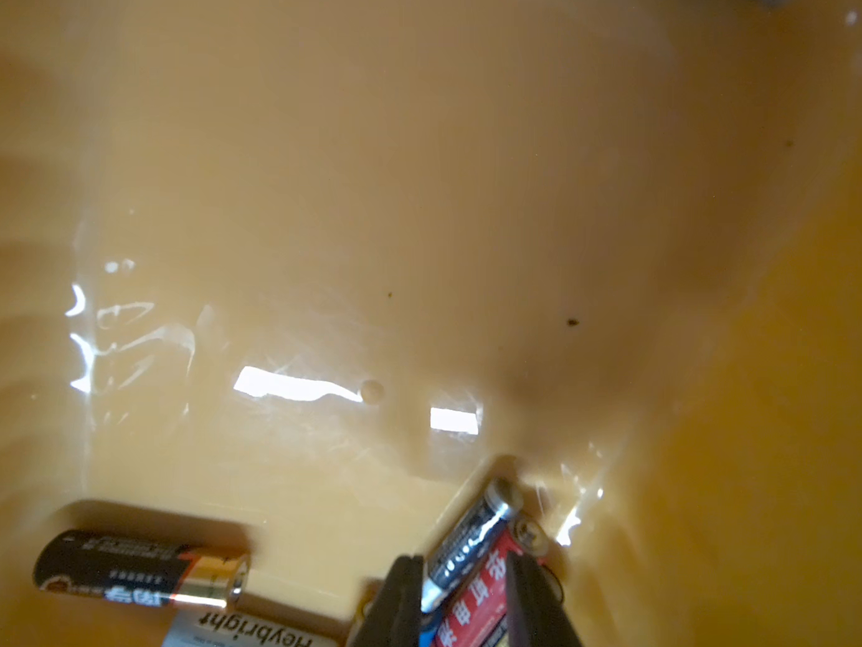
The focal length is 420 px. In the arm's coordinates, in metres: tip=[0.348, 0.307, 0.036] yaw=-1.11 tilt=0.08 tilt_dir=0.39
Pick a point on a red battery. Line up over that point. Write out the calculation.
Red battery: at (473, 605)
Where the gripper would land: (459, 510)
Error right in the picture: about 0.004 m
Error up in the picture: about -0.025 m
Picture right, in the arm's axes = (cos(yaw), sin(yaw)) = (cos(-1.11), sin(-1.11)) = (0.445, -0.896)
Picture up, in the arm's axes = (-sin(yaw), cos(yaw)) = (0.896, 0.445)
Move = error right * picture right + error up * picture up = 0.004 * (0.445, -0.896) + (-0.025) * (0.896, 0.445) = (-0.021, -0.015) m
Goal = tip + move = (0.348, 0.307) + (-0.021, -0.015) = (0.327, 0.292) m
Length of the move = sqrt((-0.021)^2 + (-0.015)^2) = 0.026 m
Lined up to begin with (within 0.02 m)? 0.026 >= 0.02, so no
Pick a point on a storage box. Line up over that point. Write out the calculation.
Storage box: at (443, 225)
Where the gripper would land: (459, 510)
Error right in the picture: about -0.003 m
Error up in the picture: about 0.070 m
Picture right, in the arm's axes = (cos(yaw), sin(yaw)) = (cos(-1.11), sin(-1.11)) = (0.445, -0.896)
Picture up, in the arm's axes = (-sin(yaw), cos(yaw)) = (0.896, 0.445)
Move = error right * picture right + error up * picture up = -0.003 * (0.445, -0.896) + 0.070 * (0.896, 0.445) = (0.061, 0.034) m
Goal = tip + move = (0.348, 0.307) + (0.061, 0.034) = (0.409, 0.341) m
Length of the move = sqrt(0.061^2 + 0.034^2) = 0.070 m
Lined up to begin with (within 0.02 m)? 0.070 >= 0.02, so no
